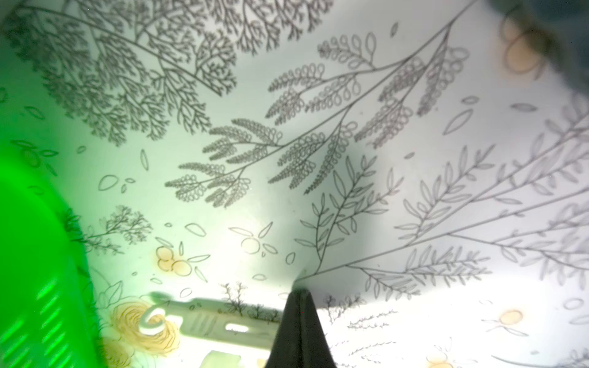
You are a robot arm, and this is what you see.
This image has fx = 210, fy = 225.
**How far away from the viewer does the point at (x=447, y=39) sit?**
Approximately 2.3 inches

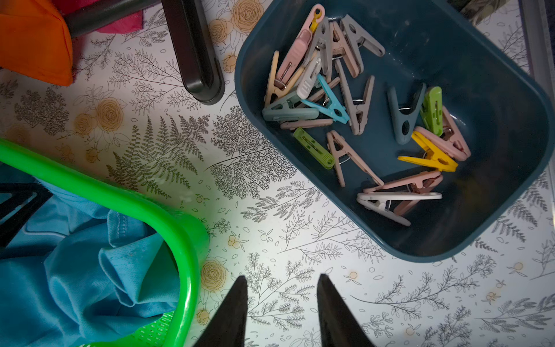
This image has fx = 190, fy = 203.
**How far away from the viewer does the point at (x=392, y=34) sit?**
Approximately 7.8 inches

